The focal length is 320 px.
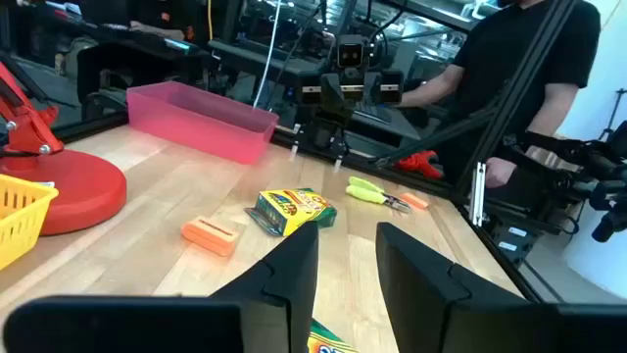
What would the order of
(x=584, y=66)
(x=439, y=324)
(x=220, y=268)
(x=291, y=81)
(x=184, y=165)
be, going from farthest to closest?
(x=291, y=81) > (x=584, y=66) > (x=184, y=165) > (x=220, y=268) > (x=439, y=324)

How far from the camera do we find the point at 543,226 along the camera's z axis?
0.787 meters

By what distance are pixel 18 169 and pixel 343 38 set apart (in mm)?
488

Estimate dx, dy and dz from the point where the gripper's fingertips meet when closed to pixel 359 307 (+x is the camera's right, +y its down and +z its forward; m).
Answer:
(0.036, 0.120, 0.235)

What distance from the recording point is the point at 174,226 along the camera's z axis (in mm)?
368

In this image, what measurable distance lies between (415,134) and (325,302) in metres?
0.954

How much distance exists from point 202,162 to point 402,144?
779 millimetres

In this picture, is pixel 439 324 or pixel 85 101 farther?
pixel 85 101

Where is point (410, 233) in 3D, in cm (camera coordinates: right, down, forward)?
(16.3, 9.4, 54.8)

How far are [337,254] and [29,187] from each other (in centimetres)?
32.6

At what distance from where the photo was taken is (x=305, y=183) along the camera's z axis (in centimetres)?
60.0

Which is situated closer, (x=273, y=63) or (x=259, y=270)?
(x=259, y=270)

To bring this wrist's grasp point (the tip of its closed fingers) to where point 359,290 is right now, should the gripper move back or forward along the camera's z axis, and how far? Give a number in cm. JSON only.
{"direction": "forward", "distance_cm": 26.0}

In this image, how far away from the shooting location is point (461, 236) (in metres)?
0.607

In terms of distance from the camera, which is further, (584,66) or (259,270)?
(584,66)

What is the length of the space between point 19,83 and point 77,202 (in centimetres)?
13.0

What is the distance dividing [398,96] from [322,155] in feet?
0.795

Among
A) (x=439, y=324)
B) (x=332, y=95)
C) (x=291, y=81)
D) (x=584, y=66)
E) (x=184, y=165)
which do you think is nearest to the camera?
(x=439, y=324)

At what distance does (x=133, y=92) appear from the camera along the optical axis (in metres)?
0.553

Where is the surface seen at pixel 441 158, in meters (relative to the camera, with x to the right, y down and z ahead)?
(0.343, -0.059, 0.869)

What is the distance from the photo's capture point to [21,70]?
0.313 m

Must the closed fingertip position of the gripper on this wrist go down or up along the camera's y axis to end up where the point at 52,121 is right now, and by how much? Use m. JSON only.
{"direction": "up", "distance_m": 0.079}

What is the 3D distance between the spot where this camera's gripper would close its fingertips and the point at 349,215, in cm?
43.1

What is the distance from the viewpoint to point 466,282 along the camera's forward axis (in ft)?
0.210

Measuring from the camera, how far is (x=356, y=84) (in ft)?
1.857

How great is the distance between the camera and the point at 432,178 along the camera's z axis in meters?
0.830

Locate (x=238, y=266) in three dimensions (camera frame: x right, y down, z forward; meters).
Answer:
(-0.084, 0.094, 0.343)
